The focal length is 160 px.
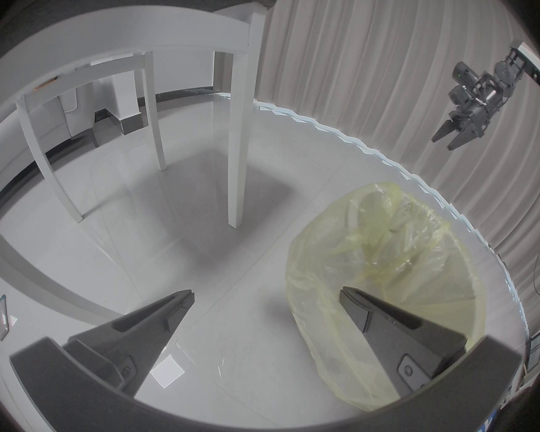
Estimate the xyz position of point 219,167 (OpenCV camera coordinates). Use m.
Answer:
(-0.187, -0.182, 0.564)

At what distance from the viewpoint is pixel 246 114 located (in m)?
0.209

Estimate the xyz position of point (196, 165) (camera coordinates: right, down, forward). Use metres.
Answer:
(-0.275, -0.192, 0.554)

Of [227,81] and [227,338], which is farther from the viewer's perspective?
[227,81]

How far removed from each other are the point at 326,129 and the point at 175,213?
1.319m

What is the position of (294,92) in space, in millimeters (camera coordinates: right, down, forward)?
(235, -1109, 1208)

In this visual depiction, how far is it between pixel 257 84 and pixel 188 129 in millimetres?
1031

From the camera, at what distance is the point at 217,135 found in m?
0.759

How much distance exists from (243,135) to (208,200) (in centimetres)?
26.7

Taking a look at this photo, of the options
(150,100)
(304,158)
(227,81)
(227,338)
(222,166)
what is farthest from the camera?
(227,81)

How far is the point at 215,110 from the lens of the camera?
110.0 cm

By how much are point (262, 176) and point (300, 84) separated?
1.183 metres

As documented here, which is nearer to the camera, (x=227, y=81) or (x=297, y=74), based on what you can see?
(x=297, y=74)

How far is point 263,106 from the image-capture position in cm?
139.8

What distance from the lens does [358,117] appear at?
1.017 m

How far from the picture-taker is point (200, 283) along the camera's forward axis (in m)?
0.293

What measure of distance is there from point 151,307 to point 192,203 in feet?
1.338

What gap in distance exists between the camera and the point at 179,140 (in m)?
0.668

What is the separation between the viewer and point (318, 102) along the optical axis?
115.6cm

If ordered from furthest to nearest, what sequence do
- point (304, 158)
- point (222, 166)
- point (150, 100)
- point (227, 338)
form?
point (304, 158)
point (222, 166)
point (150, 100)
point (227, 338)

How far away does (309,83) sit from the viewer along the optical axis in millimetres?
1056

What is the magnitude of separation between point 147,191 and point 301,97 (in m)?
1.383
